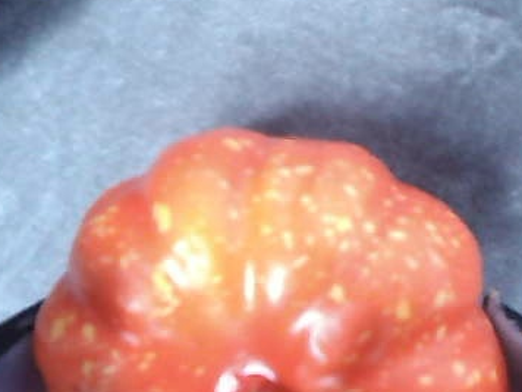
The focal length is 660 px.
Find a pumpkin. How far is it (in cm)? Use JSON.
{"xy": [269, 328], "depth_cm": 9.9}
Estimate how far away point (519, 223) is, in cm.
15.1
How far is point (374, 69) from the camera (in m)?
0.15
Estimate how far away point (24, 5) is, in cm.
16.3
